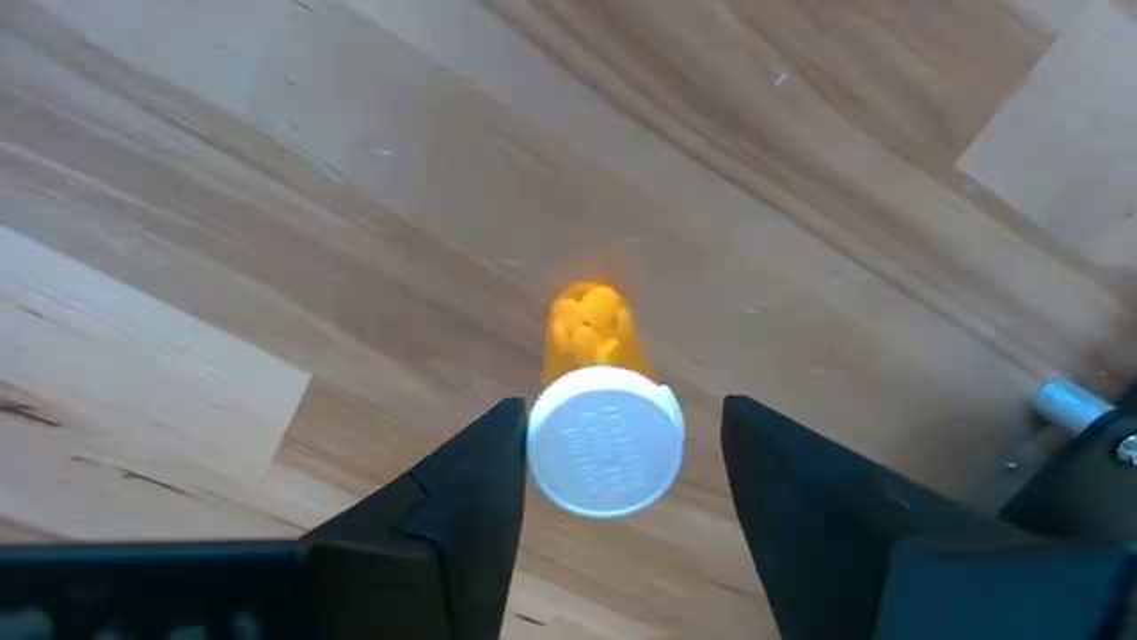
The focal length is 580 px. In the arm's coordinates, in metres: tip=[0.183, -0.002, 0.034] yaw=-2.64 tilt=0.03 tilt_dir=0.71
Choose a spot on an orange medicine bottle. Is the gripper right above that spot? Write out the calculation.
Orange medicine bottle: pixel (601, 413)
Spot straight below the gripper: (636, 419)
Gap right in the picture ≈ -0.007 m
Gap up in the picture ≈ 0.008 m
Picture right, in the arm's axes = (cos(yaw), sin(yaw)) = (cos(-2.64), sin(-2.64)) = (-0.877, -0.481)
Picture up, in the arm's axes = (-sin(yaw), cos(yaw)) = (0.481, -0.877)
Move = gap right * picture right + gap up * picture up = -0.007 * (-0.877, -0.481) + 0.008 * (0.481, -0.877) = (0.010, -0.004) m
Goal = tip + move = (0.183, -0.002) + (0.010, -0.004) = (0.193, -0.006) m
Distance to move = sqrt(0.010^2 + (-0.004)^2) = 0.011 m
Lined up (within 0.02 m)? 0.011 < 0.02, so yes
